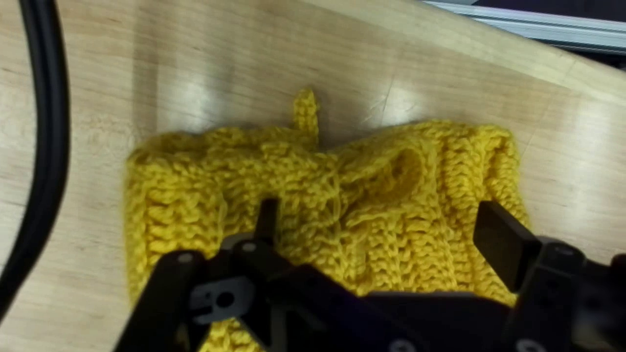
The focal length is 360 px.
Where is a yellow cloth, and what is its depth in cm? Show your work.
Position in the image: (381, 196)
Edges: (125, 194), (520, 197)
Size in the image = √((520 - 125)² + (197 - 194)²) = 395 px
Actual size ≈ 18.3 cm
Distance = focal length × actual size / size in the image = 360 × 18.3 / 395 = 16.7 cm
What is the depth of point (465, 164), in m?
0.17
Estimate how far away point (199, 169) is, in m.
0.14
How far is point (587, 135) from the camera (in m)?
0.20
